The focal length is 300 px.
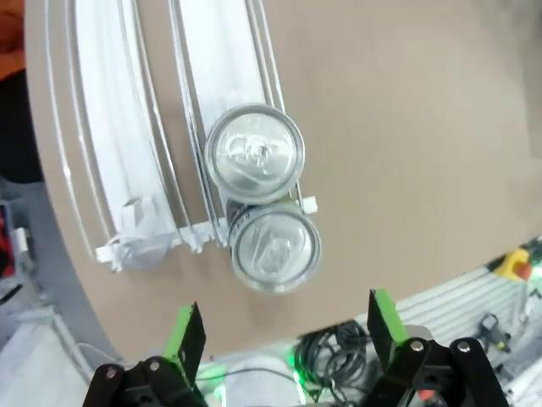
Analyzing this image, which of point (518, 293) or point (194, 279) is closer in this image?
point (194, 279)

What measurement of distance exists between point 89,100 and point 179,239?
6.95 inches

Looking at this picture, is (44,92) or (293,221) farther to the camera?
(44,92)

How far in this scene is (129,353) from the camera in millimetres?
344

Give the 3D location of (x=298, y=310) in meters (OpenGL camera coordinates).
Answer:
(0.027, -0.113, -0.366)

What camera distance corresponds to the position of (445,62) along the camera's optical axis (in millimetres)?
312

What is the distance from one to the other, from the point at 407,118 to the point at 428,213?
0.408 feet

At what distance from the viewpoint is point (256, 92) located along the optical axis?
0.285 metres

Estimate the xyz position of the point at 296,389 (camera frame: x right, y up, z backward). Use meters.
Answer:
(0.036, -0.304, -0.489)

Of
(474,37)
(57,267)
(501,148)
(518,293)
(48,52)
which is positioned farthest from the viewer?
(57,267)

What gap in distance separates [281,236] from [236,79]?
183 millimetres

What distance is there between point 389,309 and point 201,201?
0.232 metres

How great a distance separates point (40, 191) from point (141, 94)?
1.213 metres

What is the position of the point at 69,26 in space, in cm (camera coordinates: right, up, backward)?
(-22.5, 20.8, -22.9)

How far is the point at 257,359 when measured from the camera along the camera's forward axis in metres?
0.516

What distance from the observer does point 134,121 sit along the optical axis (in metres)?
0.271

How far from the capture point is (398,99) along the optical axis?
12.44 inches

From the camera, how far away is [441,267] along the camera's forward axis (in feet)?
1.285

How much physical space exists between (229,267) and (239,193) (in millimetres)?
183

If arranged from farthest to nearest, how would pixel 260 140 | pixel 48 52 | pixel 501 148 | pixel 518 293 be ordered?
pixel 518 293
pixel 501 148
pixel 48 52
pixel 260 140

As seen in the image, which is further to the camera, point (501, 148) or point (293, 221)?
point (501, 148)

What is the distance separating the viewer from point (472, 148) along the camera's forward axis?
350mm

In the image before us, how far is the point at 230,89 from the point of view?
11.05 inches
